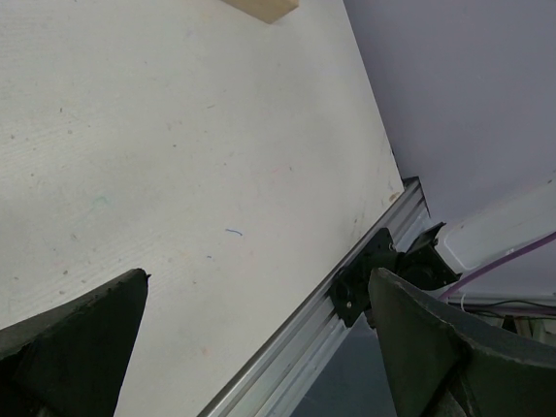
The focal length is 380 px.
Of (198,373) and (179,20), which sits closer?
(198,373)

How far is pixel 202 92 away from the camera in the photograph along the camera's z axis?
422 millimetres

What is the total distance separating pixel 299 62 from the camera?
1.847 feet

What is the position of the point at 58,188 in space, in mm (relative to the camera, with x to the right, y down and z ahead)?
(-177, -16, 304)

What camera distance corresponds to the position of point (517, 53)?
61.0cm

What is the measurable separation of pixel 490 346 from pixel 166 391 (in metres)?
0.342

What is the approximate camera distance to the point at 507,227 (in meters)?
0.435

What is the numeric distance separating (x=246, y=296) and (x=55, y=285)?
20.1 cm

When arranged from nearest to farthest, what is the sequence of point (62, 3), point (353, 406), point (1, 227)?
point (1, 227), point (62, 3), point (353, 406)

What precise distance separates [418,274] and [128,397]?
1.259 feet

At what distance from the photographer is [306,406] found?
47.6 cm

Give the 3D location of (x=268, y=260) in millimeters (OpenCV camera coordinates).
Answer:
(-12, 64, 465)

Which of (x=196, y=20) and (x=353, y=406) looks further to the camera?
(x=353, y=406)

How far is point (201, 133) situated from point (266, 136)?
10.3cm

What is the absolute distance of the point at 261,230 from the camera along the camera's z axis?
1.518 ft

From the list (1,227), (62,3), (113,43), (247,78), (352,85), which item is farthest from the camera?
(352,85)

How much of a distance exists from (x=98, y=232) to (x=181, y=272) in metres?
0.091

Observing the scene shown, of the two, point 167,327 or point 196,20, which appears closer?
point 167,327

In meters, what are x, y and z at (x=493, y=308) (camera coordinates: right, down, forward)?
(0.456, 0.212, 0.789)

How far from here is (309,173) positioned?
546 millimetres

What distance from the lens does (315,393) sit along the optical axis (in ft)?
1.611

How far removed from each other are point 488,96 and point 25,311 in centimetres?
73.1

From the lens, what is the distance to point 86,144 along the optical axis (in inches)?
12.77
